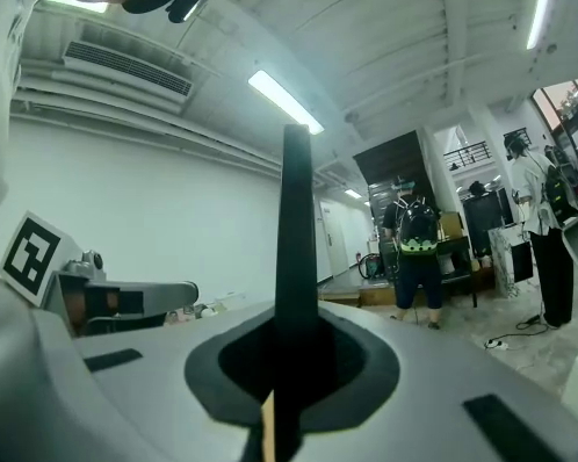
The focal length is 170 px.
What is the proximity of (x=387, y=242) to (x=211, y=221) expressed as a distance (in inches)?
103.30

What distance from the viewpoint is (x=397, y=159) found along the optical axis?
9.851 ft

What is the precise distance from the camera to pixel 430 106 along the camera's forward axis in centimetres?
187.9

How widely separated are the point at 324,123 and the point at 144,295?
2.815 metres

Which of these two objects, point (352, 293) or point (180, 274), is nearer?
point (180, 274)

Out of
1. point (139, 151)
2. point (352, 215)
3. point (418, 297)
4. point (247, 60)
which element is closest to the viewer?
point (247, 60)

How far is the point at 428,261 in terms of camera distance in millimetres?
1315

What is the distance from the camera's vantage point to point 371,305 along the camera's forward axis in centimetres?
251.9

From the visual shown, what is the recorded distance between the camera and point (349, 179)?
166.50 inches

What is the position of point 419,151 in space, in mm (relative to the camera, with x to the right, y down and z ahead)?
(2575, -1531, 2748)

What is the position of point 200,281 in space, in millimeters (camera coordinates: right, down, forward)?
(-973, 564, 1807)

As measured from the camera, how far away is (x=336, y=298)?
2.794 m

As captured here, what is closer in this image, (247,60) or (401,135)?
(247,60)

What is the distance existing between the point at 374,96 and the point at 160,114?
235.8cm

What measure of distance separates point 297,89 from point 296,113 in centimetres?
36.7

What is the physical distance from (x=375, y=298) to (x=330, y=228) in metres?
2.399

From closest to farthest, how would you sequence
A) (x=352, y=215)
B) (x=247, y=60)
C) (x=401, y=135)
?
(x=247, y=60), (x=401, y=135), (x=352, y=215)

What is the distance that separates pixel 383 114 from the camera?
7.126ft

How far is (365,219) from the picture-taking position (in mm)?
6688

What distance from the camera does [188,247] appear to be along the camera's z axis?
179.4 centimetres

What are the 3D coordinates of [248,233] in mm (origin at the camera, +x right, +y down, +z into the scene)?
(-569, 45, 2472)

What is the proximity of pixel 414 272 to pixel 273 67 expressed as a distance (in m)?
2.424

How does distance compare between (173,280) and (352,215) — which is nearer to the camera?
(173,280)
